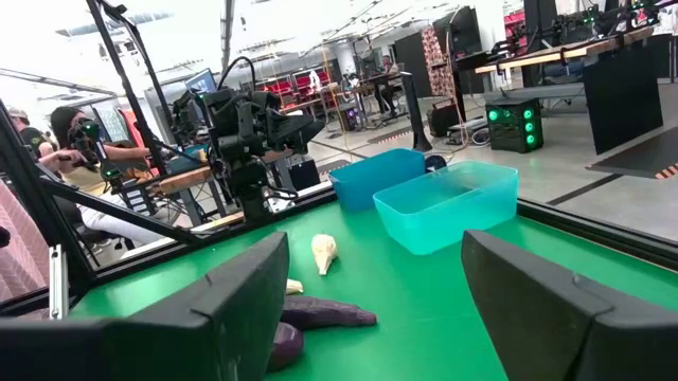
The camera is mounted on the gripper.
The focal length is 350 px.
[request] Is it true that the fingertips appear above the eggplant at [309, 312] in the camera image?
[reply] Yes.
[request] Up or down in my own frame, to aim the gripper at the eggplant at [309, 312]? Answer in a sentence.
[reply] Move down.
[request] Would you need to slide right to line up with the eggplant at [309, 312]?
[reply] No.
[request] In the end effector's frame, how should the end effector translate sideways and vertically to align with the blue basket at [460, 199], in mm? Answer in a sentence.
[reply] Go 149 millimetres right and 114 millimetres down.
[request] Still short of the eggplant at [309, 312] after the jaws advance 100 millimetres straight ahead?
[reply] Yes.
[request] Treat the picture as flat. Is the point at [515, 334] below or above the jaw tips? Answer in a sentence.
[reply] The point at [515, 334] appears below the jaw tips in the picture.
